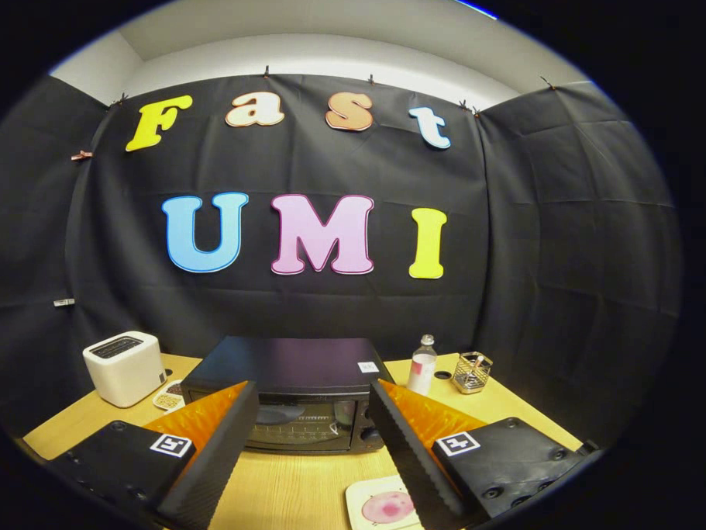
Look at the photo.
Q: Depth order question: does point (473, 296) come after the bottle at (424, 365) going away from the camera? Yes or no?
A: Yes.
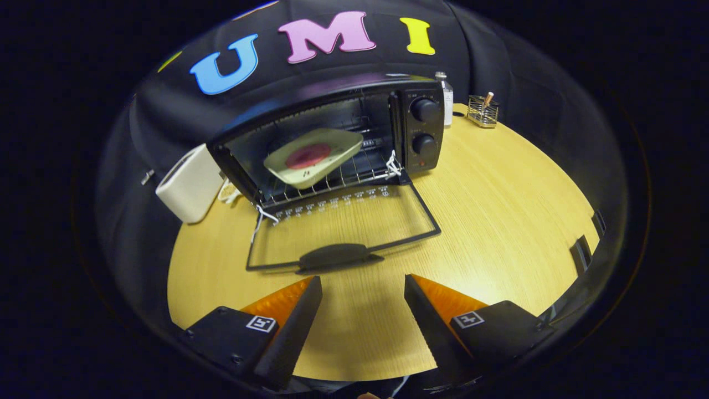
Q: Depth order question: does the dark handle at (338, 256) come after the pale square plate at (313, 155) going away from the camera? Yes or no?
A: No.
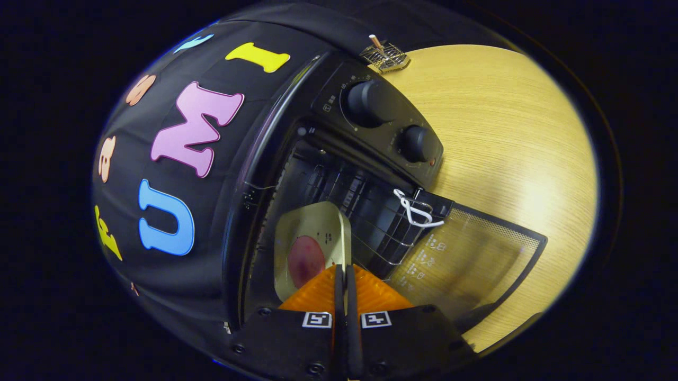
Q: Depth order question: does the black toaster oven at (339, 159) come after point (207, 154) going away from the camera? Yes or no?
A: No.
